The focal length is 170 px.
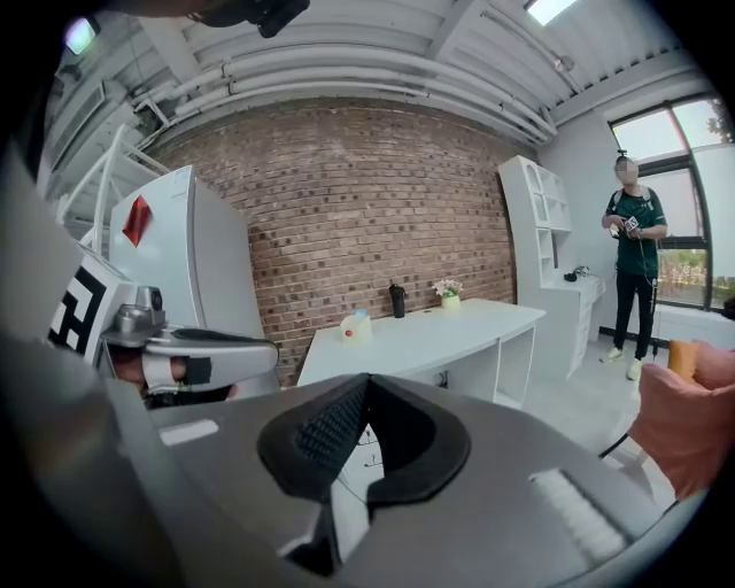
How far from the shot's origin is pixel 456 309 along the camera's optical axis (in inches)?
41.84

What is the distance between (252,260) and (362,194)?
812mm

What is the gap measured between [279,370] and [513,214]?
2.26 meters

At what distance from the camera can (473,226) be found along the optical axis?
1260mm

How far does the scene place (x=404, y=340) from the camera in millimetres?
738

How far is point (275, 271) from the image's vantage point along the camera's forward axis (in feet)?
3.21

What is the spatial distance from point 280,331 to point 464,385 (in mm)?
1230

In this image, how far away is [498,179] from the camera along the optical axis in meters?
1.30

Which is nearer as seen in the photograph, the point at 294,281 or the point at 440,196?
the point at 294,281

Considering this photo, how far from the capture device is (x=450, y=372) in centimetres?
110.7

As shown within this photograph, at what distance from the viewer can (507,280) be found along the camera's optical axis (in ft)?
4.57

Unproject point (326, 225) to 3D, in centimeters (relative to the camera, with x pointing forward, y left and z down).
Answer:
(102.1, 27.1, -40.2)

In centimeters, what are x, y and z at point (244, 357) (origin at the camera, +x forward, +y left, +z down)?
(10.7, 9.3, 4.9)

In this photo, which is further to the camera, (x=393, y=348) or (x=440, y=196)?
(x=440, y=196)

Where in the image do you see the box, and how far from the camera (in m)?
(354, 327), 0.760 m

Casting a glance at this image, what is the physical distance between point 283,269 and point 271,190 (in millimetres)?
519

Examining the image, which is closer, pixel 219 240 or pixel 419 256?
pixel 219 240

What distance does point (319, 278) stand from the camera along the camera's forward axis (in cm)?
104.0
